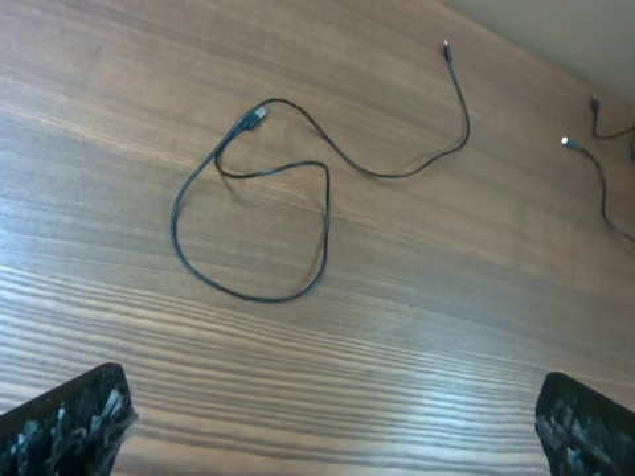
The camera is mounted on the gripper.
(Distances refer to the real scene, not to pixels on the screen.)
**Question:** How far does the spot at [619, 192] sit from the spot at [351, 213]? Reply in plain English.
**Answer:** Approximately 51.0 centimetres.

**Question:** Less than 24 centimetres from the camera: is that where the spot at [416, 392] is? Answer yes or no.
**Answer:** no

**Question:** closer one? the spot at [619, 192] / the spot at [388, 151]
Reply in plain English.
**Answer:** The spot at [388, 151] is closest.

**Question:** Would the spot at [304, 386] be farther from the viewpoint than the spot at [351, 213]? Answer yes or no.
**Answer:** no

